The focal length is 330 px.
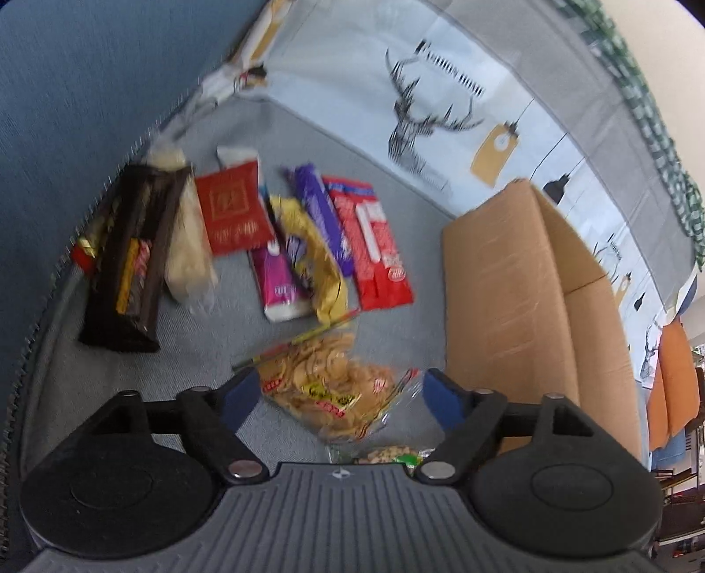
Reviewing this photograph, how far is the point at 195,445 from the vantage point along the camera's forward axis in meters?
0.065

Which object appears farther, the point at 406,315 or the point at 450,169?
the point at 450,169

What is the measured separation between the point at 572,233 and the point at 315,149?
1.128 ft

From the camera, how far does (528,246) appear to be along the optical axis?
0.889 feet

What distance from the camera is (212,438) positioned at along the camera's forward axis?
66 millimetres

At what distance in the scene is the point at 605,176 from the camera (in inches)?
19.92

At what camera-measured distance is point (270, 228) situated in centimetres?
23.8

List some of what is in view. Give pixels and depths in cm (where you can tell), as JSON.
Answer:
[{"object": "deer-print cover", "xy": [441, 119], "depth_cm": 44.1}, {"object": "purple pack", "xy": [320, 216], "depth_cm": 26.7}, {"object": "dark tray", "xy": [130, 260], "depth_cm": 15.0}, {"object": "blue cushion", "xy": [88, 88]}, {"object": "yellow pack", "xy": [313, 260], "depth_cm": 23.8}, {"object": "pale bag", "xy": [187, 247], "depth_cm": 18.9}]

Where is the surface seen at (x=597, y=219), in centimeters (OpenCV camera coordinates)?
(58.2, -17.4, 57.1)

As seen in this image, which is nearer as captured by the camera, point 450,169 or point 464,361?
point 464,361

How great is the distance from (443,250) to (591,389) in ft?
1.079

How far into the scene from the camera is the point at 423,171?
0.441 metres

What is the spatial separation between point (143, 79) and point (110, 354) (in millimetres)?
163

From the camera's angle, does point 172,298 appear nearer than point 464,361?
Yes

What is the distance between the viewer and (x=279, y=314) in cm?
22.8

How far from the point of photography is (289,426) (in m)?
0.206

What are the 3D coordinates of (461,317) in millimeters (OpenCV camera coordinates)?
(121, 22, 321)

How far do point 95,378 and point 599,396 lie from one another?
58.7 centimetres
